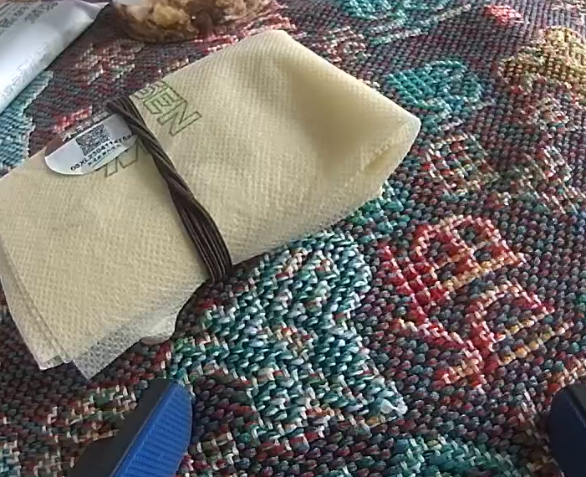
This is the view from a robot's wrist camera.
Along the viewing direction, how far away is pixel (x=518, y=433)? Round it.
about 10 cm
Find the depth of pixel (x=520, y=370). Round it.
about 11 cm
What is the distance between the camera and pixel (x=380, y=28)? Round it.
about 21 cm
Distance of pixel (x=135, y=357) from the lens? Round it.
about 13 cm
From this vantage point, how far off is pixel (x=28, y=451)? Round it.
about 12 cm
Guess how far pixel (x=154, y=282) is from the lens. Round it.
about 12 cm
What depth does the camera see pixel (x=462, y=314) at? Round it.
about 12 cm
